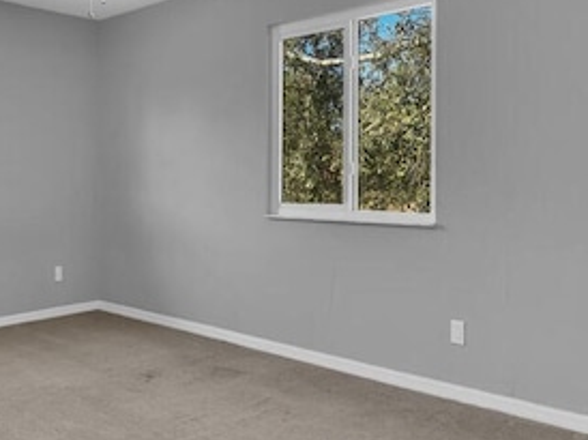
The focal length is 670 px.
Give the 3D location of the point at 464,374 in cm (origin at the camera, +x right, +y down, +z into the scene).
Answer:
(90, 84, 401)

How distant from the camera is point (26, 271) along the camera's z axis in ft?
17.8

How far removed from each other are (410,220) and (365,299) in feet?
1.87

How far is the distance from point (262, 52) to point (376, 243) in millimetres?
1608

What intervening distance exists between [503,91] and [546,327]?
4.05 feet

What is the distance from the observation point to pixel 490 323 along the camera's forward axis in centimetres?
392

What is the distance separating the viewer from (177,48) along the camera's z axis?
535 centimetres

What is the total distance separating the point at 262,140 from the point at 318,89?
545 millimetres

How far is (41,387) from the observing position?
380 cm

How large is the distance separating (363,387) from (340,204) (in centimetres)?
116

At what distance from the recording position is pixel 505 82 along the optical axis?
3822mm

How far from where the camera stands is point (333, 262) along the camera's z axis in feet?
14.8

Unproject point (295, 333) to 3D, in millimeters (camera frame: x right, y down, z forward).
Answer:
(-23, 770, 4721)

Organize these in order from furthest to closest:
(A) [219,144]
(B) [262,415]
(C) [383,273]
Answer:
(A) [219,144], (C) [383,273], (B) [262,415]

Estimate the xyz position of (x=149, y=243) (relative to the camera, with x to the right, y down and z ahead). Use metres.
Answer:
(-1.25, 0.20, 5.62)

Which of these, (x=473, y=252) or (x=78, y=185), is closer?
(x=473, y=252)

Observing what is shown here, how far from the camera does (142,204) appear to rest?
5.64 meters

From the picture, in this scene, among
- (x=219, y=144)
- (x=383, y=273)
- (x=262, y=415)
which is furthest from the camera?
(x=219, y=144)

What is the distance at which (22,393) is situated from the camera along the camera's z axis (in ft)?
12.0

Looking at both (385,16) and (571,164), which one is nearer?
(571,164)

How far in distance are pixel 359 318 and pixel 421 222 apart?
28.9 inches

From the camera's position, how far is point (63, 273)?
5.73 metres

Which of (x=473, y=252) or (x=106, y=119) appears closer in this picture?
(x=473, y=252)
